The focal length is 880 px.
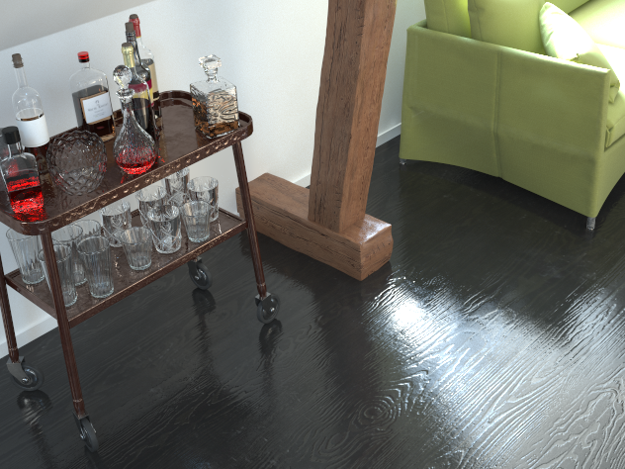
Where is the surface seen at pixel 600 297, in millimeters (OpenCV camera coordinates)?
(956, 208, 2935)

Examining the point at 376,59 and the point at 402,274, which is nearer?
the point at 376,59

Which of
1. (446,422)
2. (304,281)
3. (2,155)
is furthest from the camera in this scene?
(304,281)

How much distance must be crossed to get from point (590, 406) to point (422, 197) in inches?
49.6

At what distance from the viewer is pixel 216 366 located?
271cm

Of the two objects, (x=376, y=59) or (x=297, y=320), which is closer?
(x=376, y=59)

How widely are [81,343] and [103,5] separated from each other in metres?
1.07

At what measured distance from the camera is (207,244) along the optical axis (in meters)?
2.55

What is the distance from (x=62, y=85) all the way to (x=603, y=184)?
1.94 m

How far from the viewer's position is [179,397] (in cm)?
260

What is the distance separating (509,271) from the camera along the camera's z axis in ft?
10.1

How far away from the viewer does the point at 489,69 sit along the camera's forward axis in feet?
10.8

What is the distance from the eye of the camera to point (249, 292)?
9.95ft

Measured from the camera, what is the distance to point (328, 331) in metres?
2.83

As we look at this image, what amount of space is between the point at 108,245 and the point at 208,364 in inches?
24.0

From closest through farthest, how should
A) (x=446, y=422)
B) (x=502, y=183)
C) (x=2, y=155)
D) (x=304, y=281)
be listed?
(x=2, y=155) < (x=446, y=422) < (x=304, y=281) < (x=502, y=183)

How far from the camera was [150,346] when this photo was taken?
2.80 meters

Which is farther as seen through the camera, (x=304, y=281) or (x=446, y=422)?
(x=304, y=281)

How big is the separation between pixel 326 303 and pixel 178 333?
51 centimetres

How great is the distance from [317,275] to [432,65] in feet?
3.28

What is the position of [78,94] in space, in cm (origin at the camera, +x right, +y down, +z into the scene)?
(-63, -38, 235)

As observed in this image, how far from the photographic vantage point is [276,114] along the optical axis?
338 cm

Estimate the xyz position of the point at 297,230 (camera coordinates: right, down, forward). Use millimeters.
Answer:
(-56, -16, 3179)
